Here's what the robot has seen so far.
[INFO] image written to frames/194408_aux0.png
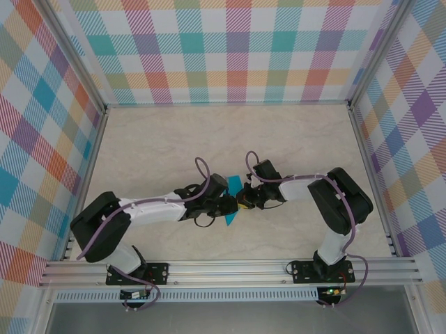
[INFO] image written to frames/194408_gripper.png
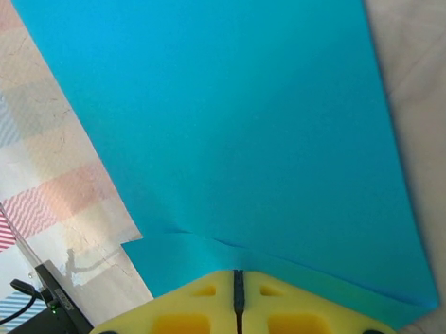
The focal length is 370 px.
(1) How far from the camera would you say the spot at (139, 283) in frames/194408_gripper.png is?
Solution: 175 millimeters
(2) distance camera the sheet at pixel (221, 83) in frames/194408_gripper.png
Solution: 68 millimeters
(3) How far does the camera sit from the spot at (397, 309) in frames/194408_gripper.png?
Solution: 61 millimeters
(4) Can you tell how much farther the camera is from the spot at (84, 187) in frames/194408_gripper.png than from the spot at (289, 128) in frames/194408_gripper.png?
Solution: 114 millimeters
